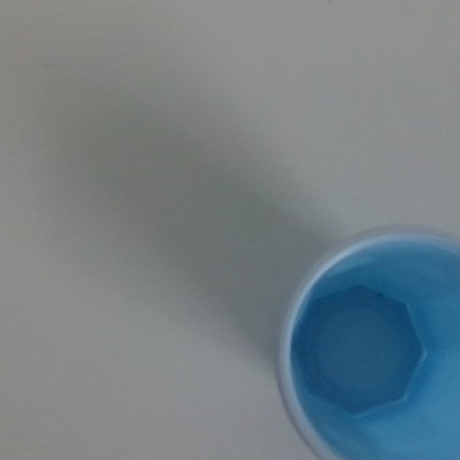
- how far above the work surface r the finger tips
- approx. 0.175 m
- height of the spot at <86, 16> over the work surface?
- approx. 0.000 m
